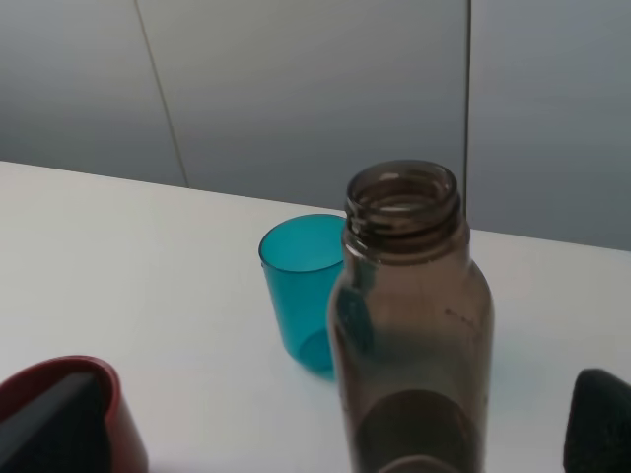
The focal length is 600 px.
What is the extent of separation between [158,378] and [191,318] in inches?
2.27

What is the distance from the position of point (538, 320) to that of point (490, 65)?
10.50 inches

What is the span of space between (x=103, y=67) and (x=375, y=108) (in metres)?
0.36

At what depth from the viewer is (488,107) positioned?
0.60m

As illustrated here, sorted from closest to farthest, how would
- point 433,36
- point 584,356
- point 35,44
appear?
point 584,356 < point 433,36 < point 35,44

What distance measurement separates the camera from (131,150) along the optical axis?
82.8 cm

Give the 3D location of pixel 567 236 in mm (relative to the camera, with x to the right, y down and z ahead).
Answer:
(270, -1, 655)

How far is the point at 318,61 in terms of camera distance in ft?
2.08

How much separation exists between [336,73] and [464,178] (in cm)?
18.1

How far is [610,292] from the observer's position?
44.1 centimetres

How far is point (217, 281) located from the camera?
1.622 feet

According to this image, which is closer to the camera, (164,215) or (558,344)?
(558,344)

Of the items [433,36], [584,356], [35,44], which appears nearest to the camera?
[584,356]

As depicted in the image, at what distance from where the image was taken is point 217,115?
2.401ft

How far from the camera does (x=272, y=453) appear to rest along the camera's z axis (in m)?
0.36

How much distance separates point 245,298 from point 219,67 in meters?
0.33

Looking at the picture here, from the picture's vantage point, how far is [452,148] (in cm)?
64.1

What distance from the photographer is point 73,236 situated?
1.874 feet

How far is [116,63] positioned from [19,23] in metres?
0.15

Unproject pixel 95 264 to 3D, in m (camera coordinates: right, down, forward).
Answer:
(-0.196, 0.024, 0.533)

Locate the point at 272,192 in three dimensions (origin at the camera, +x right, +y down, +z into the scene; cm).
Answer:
(-5.9, -5.8, 77.8)

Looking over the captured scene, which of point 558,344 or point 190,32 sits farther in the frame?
point 190,32

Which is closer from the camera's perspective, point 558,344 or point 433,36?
point 558,344
